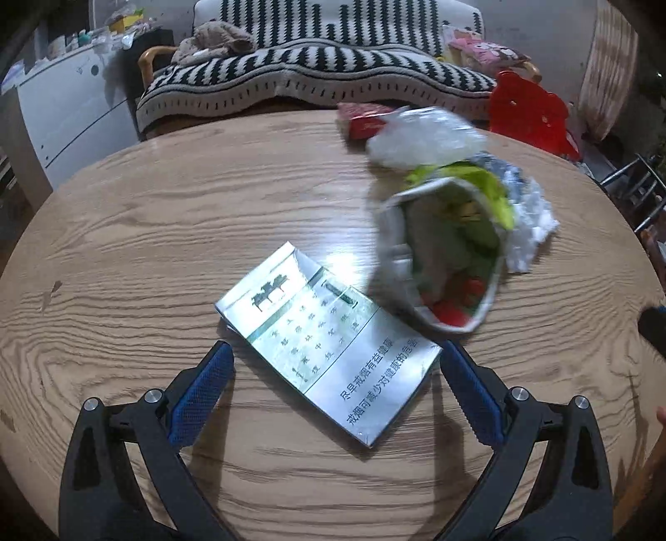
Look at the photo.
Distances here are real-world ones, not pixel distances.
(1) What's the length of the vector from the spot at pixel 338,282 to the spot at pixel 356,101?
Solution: 32.6 inches
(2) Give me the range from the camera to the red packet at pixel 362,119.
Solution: 8.9 inches
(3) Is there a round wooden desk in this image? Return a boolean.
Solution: True
